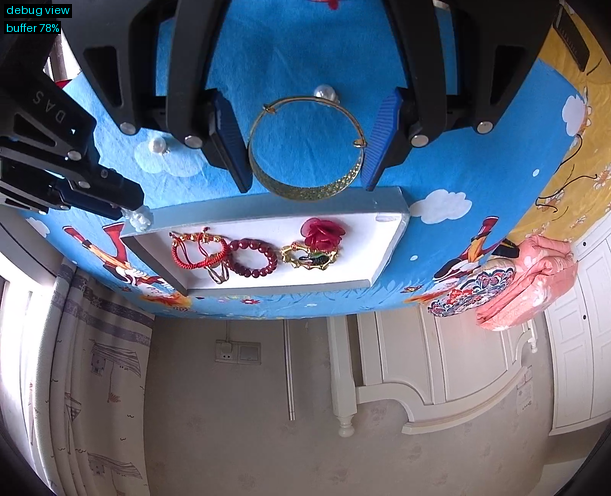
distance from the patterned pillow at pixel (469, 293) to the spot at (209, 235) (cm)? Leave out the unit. 73.6
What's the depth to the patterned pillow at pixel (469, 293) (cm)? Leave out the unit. 60.4
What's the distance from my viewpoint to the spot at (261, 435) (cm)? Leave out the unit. 64.3
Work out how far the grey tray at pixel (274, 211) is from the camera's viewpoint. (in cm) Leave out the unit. 19.1
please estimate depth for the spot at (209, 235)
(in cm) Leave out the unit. 24.8
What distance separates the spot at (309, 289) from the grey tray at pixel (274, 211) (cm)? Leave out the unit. 17.2
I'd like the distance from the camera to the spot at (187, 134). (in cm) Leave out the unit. 6.9
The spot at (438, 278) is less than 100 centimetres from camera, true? yes
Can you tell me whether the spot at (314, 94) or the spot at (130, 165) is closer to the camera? spot at (314, 94)
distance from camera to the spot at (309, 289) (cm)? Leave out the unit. 33.4
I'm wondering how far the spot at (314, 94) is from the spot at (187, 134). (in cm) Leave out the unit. 9.2
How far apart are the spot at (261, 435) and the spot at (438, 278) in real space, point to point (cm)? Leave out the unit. 79.6
